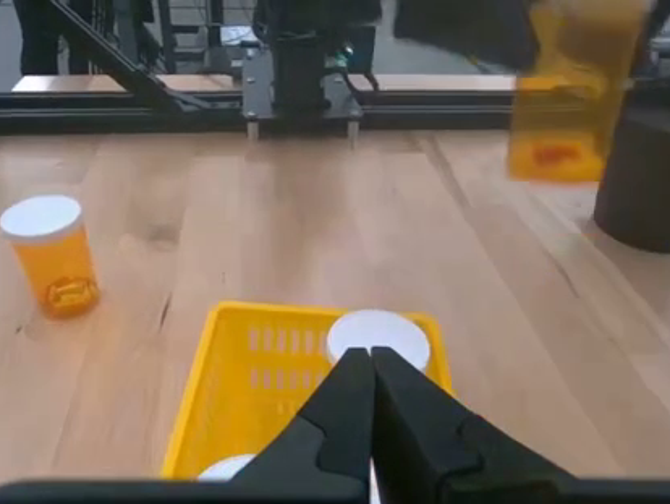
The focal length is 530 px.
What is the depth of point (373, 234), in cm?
42.2
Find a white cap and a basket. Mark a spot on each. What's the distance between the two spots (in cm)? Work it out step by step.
White cap: at (39, 219), depth ≈ 29.6 cm
Basket: at (262, 365), depth ≈ 27.3 cm
Difference in the image plane ≈ 15.2 cm
Depth difference = 29.6 - 27.3 = 2.3 cm
Straight-line distance = sqrt(difference in the image plane^2 + depth difference^2) = sqrt(15.2^2 + 2.3^2) = 15.4 cm
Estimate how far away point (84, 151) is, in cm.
51.6
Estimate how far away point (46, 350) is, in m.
0.308
